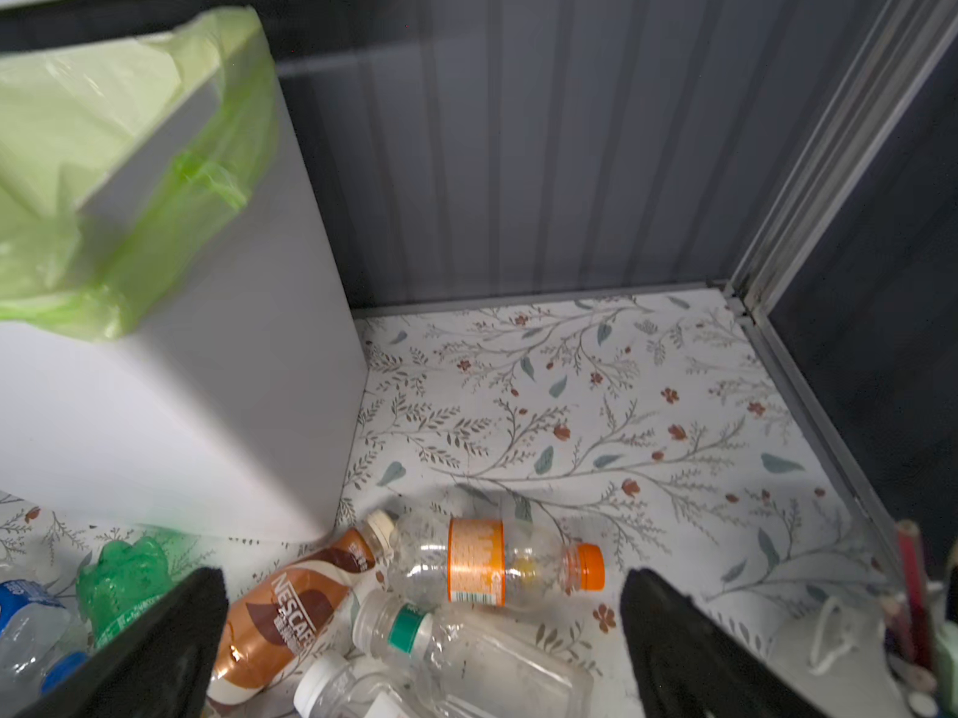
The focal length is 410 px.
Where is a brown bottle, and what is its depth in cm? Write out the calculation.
Position in the image: (276, 620)
Edges: (272, 574), (319, 632)
Apparent span = √((319 - 272)² + (632 - 574)²) = 75 px
Physical span ≈ 5.3 cm
Depth = focal length × physical span / apparent span = 410 × 5.3 / 75 = 29.0 cm
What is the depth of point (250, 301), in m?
0.237
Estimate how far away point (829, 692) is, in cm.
22.6
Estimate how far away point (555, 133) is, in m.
0.395
